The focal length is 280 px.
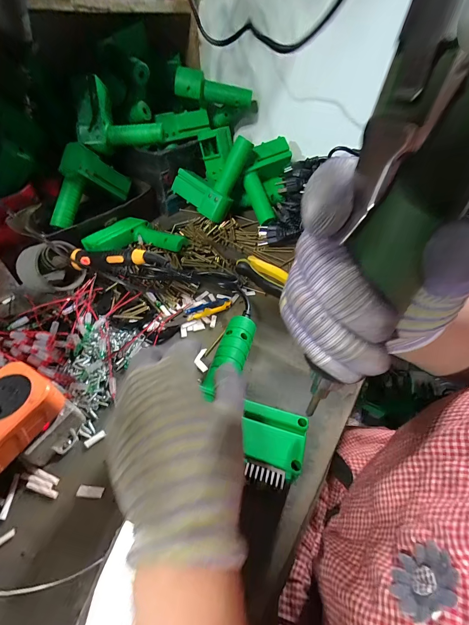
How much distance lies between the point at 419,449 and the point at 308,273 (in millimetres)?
170

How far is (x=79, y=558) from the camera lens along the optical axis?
0.696 ft

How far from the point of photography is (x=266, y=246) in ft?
1.637

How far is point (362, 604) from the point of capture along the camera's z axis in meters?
0.164

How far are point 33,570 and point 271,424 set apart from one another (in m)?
0.208

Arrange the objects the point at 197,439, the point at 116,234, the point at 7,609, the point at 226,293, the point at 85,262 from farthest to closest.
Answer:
1. the point at 116,234
2. the point at 226,293
3. the point at 85,262
4. the point at 7,609
5. the point at 197,439

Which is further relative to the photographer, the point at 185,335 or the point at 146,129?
the point at 146,129

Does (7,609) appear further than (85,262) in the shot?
No

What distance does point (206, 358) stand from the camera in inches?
13.43

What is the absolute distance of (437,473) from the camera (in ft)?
0.606

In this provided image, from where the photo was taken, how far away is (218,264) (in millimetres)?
466

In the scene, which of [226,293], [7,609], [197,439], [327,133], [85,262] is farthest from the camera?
[327,133]

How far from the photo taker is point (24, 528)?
22.6 cm

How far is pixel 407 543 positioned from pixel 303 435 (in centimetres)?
8.6

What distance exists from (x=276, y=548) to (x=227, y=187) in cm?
57.4

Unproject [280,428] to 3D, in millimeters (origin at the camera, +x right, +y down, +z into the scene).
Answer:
(38, 97, 233)

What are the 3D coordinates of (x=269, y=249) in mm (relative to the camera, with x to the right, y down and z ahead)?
(62, -111, 496)

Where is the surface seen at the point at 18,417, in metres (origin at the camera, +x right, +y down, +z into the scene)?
(-0.172, 0.084, 0.223)

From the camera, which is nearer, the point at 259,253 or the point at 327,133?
the point at 259,253

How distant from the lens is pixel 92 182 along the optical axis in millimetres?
504

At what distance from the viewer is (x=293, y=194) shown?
51.6 centimetres

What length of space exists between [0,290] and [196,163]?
40.6cm

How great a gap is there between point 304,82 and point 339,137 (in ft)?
0.757
